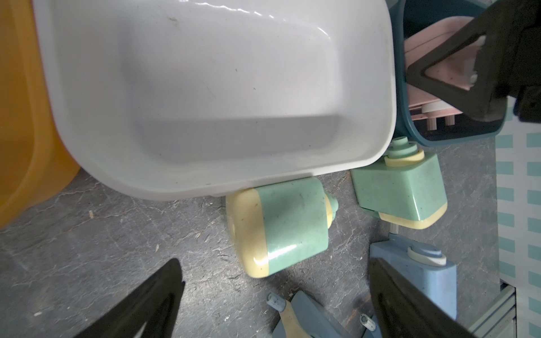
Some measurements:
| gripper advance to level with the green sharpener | 28 mm |
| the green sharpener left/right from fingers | 5 mm to the right |
